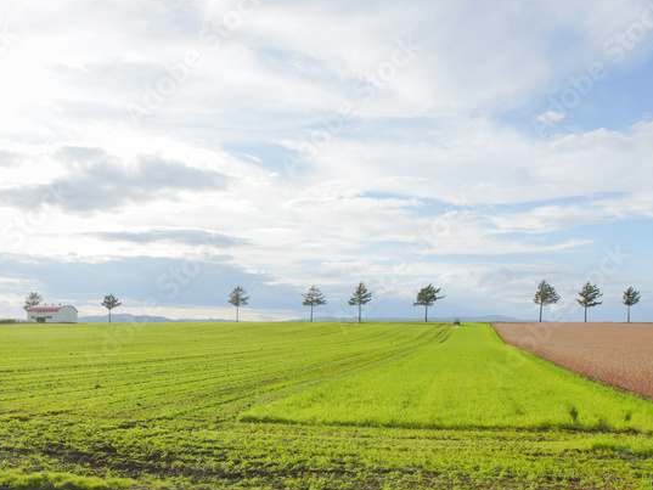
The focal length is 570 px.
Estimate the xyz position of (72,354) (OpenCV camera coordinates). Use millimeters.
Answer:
(-25198, 10952, 53262)

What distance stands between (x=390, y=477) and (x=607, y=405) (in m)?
18.2

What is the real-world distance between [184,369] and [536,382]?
25.3 meters

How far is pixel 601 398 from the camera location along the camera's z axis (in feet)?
107

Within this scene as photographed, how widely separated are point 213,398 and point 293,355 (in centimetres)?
2659

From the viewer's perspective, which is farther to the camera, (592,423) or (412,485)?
(592,423)

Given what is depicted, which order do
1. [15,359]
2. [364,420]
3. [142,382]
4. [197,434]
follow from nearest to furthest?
[197,434] < [364,420] < [142,382] < [15,359]

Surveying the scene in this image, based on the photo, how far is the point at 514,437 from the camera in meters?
23.0

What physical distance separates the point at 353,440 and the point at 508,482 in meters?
6.34

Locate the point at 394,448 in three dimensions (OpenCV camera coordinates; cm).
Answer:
(240, 742, 2032)

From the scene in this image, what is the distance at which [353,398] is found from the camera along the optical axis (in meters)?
30.8

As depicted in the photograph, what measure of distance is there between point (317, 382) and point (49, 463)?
21996 millimetres

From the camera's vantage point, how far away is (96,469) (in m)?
16.6

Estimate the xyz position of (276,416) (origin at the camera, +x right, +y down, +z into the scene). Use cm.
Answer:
(-231, 786, 2508)

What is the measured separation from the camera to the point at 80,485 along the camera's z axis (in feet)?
48.1

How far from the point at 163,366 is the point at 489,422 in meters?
27.8

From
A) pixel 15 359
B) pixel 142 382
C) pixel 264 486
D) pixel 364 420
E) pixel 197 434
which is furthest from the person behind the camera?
pixel 15 359

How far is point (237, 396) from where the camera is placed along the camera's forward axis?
100 feet

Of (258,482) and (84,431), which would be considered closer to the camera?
(258,482)

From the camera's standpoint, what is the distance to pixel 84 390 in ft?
103

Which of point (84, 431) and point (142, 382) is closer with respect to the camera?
point (84, 431)

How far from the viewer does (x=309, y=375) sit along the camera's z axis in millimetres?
41290

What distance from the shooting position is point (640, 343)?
78.6 metres
